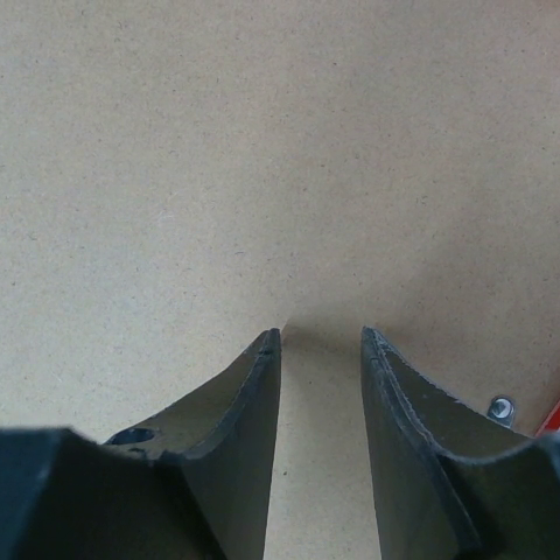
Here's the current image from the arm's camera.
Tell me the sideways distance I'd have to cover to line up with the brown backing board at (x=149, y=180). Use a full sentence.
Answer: Compared with the fingertips, the brown backing board at (x=149, y=180) sits off to the side by 2.1 inches left.
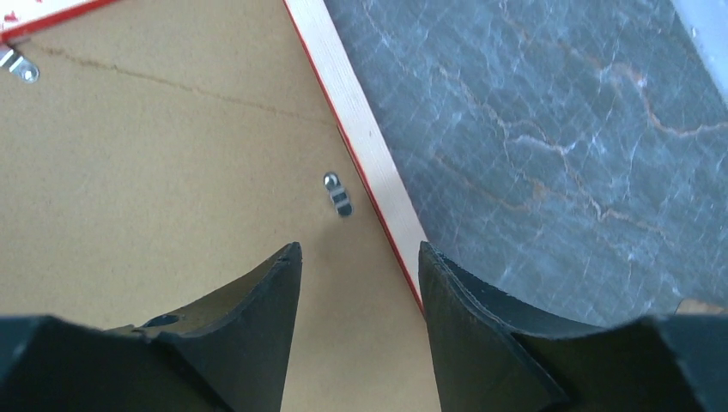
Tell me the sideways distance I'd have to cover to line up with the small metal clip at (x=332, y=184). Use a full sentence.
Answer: Compared with the fingertips, the small metal clip at (x=332, y=184) sits off to the side by 0.5 inches left.
